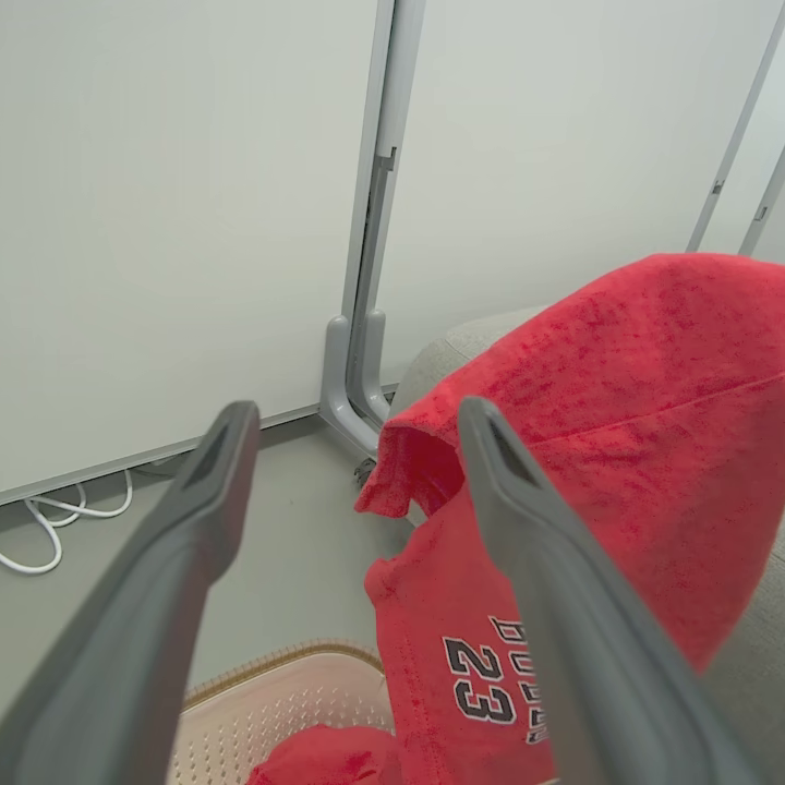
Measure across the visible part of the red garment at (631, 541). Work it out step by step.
True size ≈ 13.4 cm
Edges: (490, 347), (712, 652)
Apparent size = √((712 − 490)² + (652 − 347)²) = 377 px
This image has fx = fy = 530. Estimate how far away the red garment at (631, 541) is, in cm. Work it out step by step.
Depth = focal length × true size / apparent size = 530 × 13.4 / 377 = 18.8 cm
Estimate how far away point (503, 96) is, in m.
0.846
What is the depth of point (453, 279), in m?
0.992
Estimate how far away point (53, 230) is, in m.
0.562
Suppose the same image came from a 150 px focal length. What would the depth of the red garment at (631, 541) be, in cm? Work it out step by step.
Depth = focal length × true size / apparent size = 150 × 13.4 / 377 = 5.3 cm
